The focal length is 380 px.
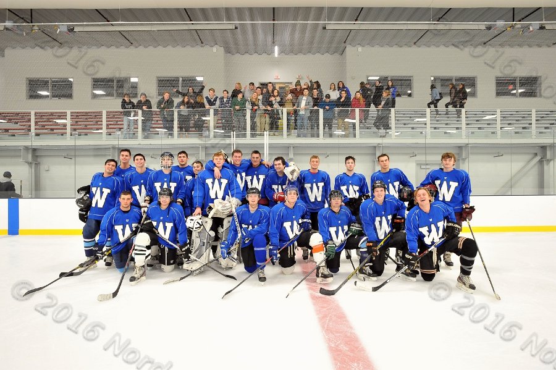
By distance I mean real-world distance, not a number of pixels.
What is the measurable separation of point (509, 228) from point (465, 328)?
17.8 ft

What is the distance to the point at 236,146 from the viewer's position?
6.96 m

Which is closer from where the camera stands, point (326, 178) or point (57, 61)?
point (326, 178)

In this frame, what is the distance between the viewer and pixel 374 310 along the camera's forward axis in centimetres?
273

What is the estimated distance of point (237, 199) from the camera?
13.4ft

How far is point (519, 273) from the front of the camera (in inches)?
154

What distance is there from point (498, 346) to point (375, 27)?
755 centimetres

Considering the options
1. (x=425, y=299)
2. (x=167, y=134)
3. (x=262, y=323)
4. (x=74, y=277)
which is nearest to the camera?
(x=262, y=323)

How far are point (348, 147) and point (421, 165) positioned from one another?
1338 millimetres

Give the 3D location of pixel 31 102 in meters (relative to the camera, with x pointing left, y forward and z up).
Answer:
(7.14, 11.04, 2.40)

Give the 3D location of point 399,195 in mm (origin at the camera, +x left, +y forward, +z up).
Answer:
(-1389, 4363, -120)

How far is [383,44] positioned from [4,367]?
1203 centimetres

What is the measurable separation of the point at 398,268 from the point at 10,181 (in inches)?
263

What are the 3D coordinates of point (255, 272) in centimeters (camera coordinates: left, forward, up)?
(20, 343, -78)

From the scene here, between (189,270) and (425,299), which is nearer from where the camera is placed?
(425,299)

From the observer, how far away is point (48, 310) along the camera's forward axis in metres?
2.75

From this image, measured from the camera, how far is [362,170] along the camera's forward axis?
22.5 feet

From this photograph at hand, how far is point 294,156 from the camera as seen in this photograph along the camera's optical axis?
7336 mm

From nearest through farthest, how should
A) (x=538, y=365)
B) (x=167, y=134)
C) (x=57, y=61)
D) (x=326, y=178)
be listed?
1. (x=538, y=365)
2. (x=326, y=178)
3. (x=167, y=134)
4. (x=57, y=61)

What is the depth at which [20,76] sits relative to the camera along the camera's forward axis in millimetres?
11172

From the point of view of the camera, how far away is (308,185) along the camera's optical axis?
14.9 feet

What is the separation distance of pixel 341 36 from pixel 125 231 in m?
9.30

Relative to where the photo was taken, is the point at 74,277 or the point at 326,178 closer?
the point at 74,277
